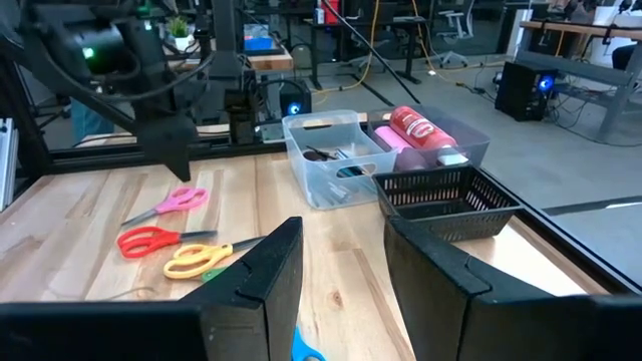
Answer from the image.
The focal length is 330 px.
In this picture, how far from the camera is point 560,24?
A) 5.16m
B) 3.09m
B

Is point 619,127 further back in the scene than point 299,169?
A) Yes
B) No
A

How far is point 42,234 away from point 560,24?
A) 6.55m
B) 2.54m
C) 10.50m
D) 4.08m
D

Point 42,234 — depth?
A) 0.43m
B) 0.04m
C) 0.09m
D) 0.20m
A

